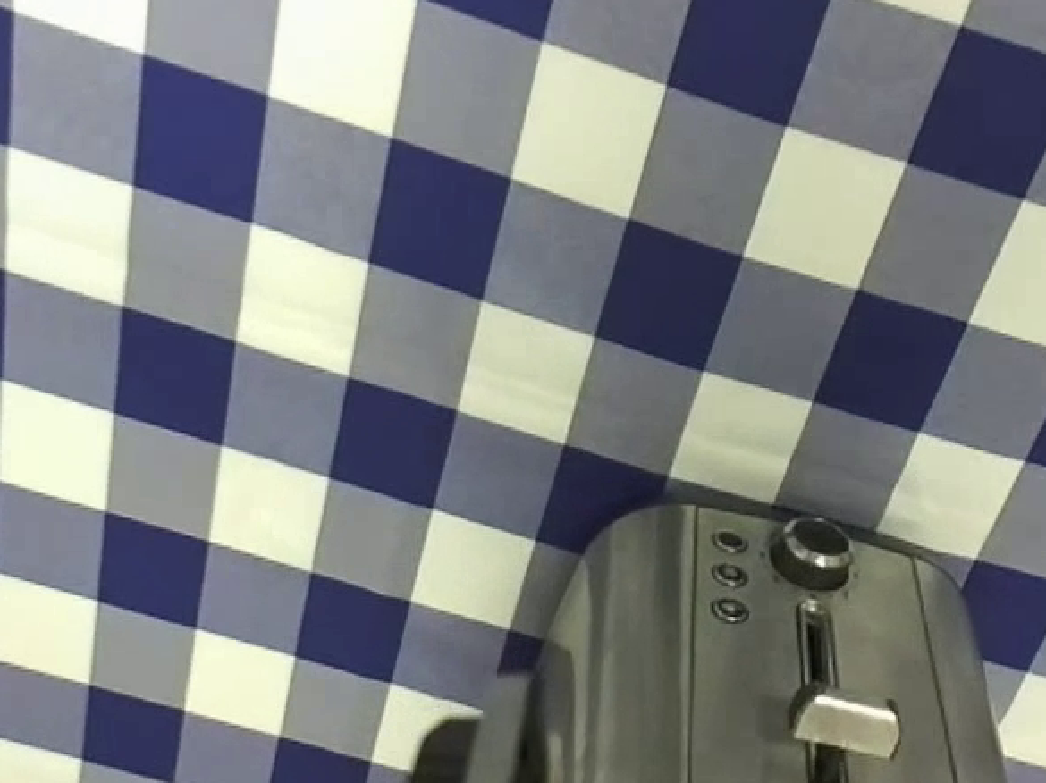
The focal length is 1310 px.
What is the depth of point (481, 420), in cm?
47.8
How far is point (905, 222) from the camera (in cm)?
43.2
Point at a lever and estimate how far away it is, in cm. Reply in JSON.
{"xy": [848, 721], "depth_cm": 37.6}
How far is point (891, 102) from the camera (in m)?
0.41
